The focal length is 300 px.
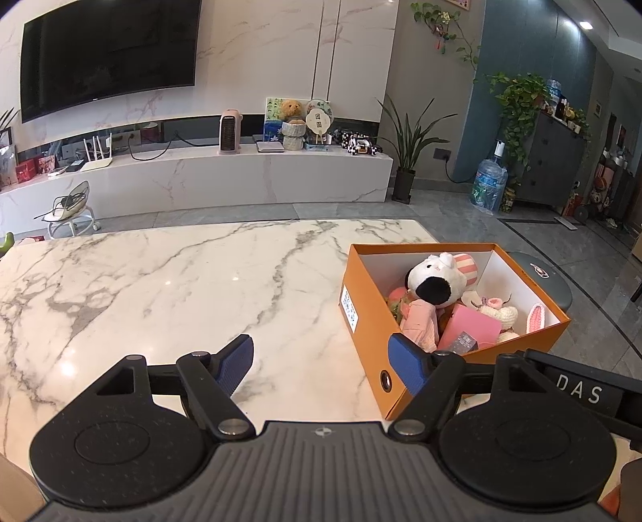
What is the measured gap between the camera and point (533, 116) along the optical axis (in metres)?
1.747

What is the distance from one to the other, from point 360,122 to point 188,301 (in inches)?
68.50

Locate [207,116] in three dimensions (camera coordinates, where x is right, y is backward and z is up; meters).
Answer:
(-0.683, -1.512, 0.900)

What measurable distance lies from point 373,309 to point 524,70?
284.7 centimetres

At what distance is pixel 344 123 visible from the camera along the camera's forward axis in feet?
5.775

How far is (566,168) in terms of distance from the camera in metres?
2.170

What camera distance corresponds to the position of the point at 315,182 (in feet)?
5.496

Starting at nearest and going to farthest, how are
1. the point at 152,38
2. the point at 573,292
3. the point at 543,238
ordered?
the point at 152,38
the point at 573,292
the point at 543,238

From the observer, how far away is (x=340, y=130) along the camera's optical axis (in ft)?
5.829

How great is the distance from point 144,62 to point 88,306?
1.456 meters

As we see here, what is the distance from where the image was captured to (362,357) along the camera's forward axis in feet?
1.255

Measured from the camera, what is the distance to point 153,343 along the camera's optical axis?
0.359m

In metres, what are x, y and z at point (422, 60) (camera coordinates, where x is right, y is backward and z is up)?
(0.678, -1.608, 1.430)

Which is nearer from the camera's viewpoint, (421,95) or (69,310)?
(69,310)

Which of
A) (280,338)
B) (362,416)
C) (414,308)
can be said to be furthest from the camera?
(280,338)

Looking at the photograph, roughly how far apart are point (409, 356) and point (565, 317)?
0.397 metres

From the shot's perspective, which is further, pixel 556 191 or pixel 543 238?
pixel 556 191

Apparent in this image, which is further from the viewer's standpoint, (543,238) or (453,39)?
(543,238)

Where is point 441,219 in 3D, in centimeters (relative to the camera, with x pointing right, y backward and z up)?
(77.3, -183.4, 32.5)

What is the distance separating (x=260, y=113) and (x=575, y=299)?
85.76 inches

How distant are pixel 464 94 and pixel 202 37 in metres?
1.856

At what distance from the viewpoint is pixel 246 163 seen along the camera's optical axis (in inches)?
58.55

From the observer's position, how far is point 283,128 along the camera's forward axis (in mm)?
1559
